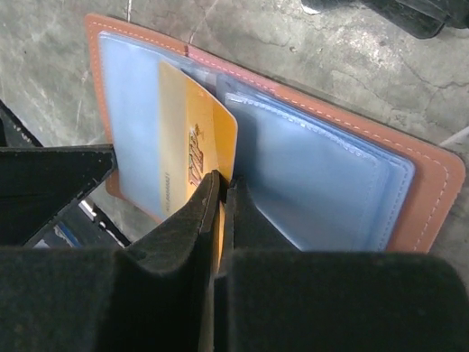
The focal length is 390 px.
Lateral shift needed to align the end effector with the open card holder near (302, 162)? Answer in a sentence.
Measured sideways from the fingers, the position of the open card holder near (302, 162) is 2.6 cm right.
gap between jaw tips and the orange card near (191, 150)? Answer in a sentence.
Distance from the claw tips to the orange card near (191, 150) is estimated at 2.4 cm.
